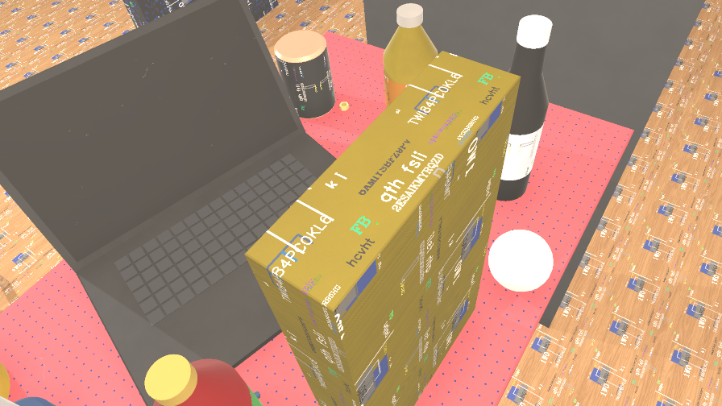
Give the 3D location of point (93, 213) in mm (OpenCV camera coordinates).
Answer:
(-321, 13, 605)

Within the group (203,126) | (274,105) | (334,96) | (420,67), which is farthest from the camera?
(334,96)

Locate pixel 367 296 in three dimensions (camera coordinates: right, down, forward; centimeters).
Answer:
(0.3, 4.6, 24.7)

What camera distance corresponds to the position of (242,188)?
0.671m

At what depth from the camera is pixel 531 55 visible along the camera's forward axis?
48.5cm

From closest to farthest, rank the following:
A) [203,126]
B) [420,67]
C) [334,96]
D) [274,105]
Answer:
[420,67] < [203,126] < [274,105] < [334,96]

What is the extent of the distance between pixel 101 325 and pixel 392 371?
0.388 m

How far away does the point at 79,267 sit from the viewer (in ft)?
2.009

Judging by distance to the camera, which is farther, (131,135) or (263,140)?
(263,140)

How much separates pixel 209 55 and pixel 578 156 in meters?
0.496

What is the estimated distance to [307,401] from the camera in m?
0.503

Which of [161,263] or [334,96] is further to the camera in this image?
[334,96]

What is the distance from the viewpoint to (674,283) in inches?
58.38

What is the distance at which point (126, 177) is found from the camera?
61.4 cm

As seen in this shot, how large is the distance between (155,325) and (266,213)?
18.3cm

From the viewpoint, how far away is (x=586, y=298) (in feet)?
4.845

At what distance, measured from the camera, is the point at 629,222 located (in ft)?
5.336

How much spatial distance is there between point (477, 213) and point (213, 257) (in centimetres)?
36.0

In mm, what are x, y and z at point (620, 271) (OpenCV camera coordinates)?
(786, 206, 1522)

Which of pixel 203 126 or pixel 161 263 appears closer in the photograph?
pixel 161 263

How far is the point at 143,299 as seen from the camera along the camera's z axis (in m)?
0.578

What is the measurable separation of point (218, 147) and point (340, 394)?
42.5 centimetres

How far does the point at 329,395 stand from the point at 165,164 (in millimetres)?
399
